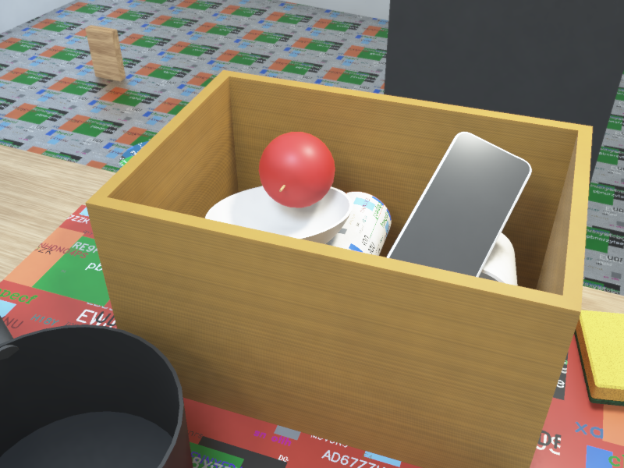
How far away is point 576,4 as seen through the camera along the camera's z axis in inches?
60.46

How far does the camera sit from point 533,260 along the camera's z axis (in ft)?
2.441

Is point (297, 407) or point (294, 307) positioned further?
point (297, 407)

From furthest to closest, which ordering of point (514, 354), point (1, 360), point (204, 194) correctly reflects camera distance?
point (204, 194)
point (1, 360)
point (514, 354)

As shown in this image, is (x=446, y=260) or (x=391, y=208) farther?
(x=391, y=208)

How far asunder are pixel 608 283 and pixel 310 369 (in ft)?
6.119

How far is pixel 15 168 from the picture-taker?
3.284 ft

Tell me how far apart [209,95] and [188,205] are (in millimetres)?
113

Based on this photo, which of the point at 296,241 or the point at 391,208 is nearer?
the point at 296,241

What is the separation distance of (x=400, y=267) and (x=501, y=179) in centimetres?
17.9

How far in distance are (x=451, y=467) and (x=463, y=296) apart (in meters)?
0.199

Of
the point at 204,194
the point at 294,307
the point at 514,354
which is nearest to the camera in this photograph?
the point at 514,354

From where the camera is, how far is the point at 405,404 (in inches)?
22.44

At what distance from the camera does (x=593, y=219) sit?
2458 mm

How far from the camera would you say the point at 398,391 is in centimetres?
56.4

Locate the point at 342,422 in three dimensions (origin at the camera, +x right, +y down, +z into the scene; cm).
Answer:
(2.7, 16.7, 61.3)

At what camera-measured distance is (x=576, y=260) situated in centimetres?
49.6

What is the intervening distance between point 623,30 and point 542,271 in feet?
3.431

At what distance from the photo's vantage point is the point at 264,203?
72.4cm

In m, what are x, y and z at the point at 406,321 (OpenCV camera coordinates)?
(0.070, 0.065, 0.513)

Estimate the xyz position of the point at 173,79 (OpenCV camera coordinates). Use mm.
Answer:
(-671, -746, 3352)

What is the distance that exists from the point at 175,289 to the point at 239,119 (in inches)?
9.99

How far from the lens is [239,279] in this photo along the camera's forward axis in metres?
0.547
